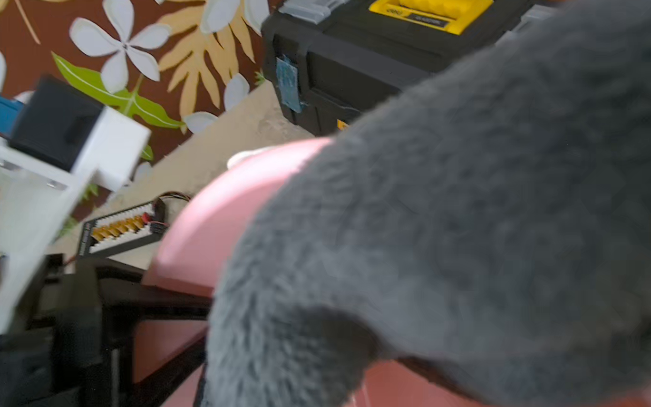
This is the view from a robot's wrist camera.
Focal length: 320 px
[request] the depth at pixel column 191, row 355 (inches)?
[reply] About 6.4 in from the camera.
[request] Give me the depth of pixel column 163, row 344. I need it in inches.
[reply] Estimated at 6.2 in.
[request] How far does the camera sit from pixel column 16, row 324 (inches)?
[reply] I'd say 3.9 in.
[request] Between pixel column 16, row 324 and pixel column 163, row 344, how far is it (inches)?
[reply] Roughly 2.7 in in a straight line.
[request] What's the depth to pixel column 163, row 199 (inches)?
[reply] It's 19.8 in away.
